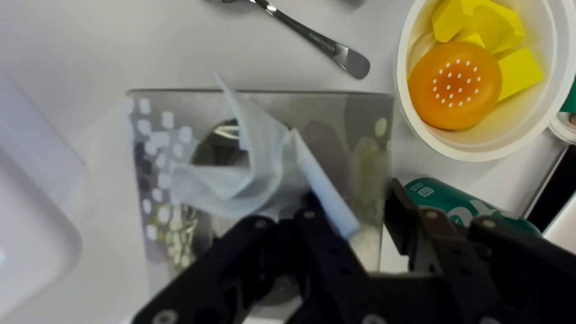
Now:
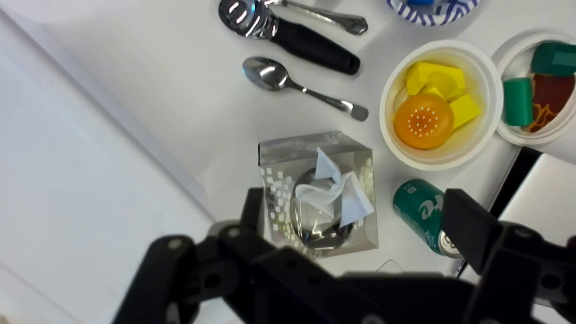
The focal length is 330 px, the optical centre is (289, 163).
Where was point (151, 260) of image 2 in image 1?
on the gripper
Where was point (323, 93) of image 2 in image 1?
[304, 24]
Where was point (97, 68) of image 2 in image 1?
out of view
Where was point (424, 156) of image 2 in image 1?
[451, 139]
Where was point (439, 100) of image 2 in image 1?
[484, 52]
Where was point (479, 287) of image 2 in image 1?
on the gripper
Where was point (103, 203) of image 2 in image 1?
out of view
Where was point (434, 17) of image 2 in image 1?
out of view
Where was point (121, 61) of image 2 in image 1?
out of view
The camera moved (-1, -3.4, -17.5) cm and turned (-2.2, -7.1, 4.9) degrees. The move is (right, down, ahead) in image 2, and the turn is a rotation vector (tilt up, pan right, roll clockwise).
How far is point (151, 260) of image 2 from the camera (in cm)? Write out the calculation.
Same point in image 1: it moves with the camera, so can't triangulate
Depth by eye ≈ 10.0 cm
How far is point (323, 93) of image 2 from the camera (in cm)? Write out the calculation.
Same point in image 1: (304, 24)
Lens distortion: small
Corrected for the turn = (304, 24) rotated by (2.2, 7.1, -4.9) degrees = (333, 5)
Disparity in y = 5 - 93 = -88 px
Pixels from centre = 5 - 163 = -158 px
Depth = (focal length * move down - pixels from centre * move ahead) / disparity = (330 * (-3.4) - (-158) * (-17.5)) / (-88) = (-1122 - 2765) / (-88) = -3887 / (-88) = 44.2 cm
